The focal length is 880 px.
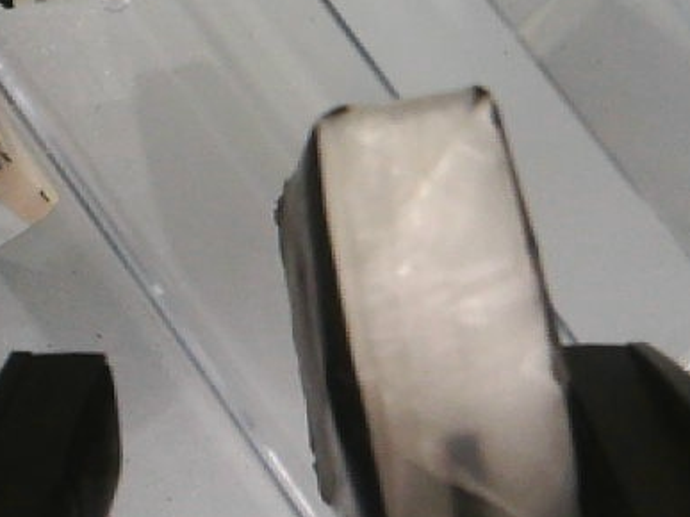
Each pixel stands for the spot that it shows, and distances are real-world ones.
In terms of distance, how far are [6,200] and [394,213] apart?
128mm

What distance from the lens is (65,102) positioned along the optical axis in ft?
0.793

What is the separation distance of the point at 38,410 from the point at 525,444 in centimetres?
5.4

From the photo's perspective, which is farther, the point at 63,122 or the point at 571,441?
the point at 63,122

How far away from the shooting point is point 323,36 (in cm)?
25.9

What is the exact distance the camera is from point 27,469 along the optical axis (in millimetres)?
90

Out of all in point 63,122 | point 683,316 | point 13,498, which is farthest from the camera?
point 683,316

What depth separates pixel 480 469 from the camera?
99mm

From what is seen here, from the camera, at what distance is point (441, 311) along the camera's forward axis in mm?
99

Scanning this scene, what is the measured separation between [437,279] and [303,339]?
33 millimetres

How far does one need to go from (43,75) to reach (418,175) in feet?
0.571

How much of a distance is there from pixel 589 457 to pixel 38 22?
20.3 cm

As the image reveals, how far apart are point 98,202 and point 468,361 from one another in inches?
6.55

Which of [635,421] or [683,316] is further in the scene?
[683,316]

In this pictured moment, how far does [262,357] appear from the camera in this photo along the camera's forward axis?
0.247 m

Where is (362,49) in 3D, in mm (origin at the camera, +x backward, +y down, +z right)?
(-262, -63, 5)

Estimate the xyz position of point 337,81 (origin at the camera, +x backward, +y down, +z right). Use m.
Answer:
(-0.259, -0.053, -0.002)

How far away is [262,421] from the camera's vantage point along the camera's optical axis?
24.5cm

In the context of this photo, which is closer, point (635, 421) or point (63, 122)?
point (635, 421)

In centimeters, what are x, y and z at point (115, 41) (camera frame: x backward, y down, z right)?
(-24.6, -6.2, -6.6)

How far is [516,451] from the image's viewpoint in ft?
0.325

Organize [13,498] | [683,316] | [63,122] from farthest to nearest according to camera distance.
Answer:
[683,316] > [63,122] > [13,498]

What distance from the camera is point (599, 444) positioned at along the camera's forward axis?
9.5 centimetres
